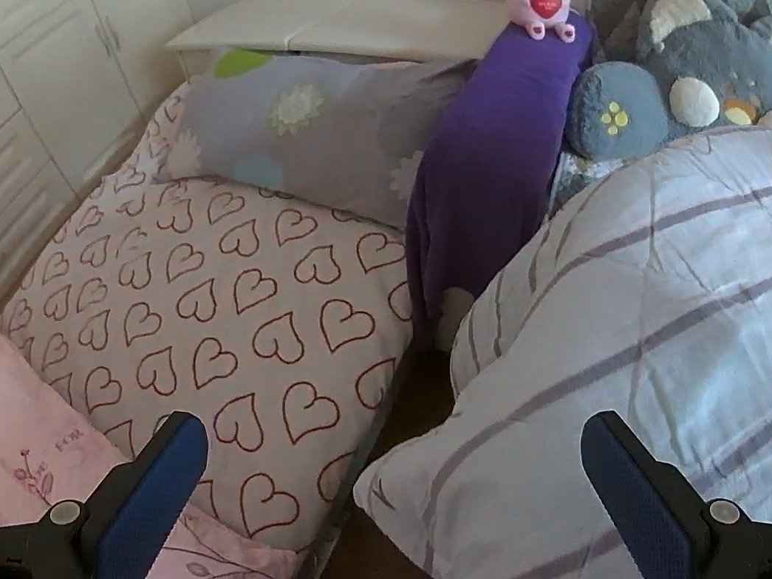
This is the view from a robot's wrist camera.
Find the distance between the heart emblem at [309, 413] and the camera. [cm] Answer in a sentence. Relative to the camera, the heart emblem at [309, 413] sits at a depth of 62.3 centimeters.
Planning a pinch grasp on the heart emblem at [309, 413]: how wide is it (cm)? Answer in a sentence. The heart emblem at [309, 413] is roughly 7.5 centimeters across.
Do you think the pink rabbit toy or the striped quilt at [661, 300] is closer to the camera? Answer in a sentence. Comparing how far the pink rabbit toy and the striped quilt are from the camera, the nearer is the striped quilt.
